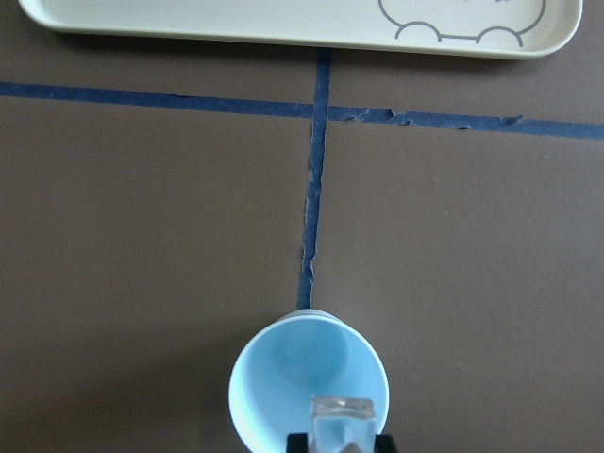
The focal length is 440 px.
range to the spot at pixel 192,78 - 11.8 inches
the spot at pixel 205,264 camera range - 11.6 inches
spatial distance the spot at pixel 192,123 to the spot at pixel 192,78 - 1.2 inches
camera depth of the spot at pixel 312,186 - 11.6 inches
the spot at pixel 549,198 distance to camera - 11.4 inches
